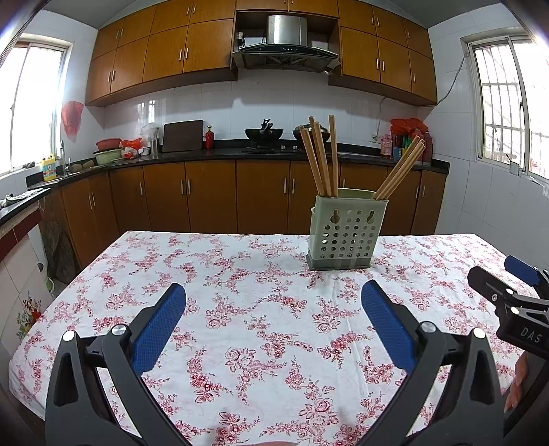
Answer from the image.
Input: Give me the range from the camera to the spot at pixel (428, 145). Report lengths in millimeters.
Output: approx. 1606 mm
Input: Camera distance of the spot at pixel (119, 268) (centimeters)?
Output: approx. 33.4 cm
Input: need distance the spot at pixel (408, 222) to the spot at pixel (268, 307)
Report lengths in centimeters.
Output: approx. 184.9 cm
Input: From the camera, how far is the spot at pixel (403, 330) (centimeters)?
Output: approx. 6.6 cm
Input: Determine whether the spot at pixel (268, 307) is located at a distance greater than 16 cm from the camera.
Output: yes
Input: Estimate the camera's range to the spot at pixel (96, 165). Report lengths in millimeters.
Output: approx. 1559 mm
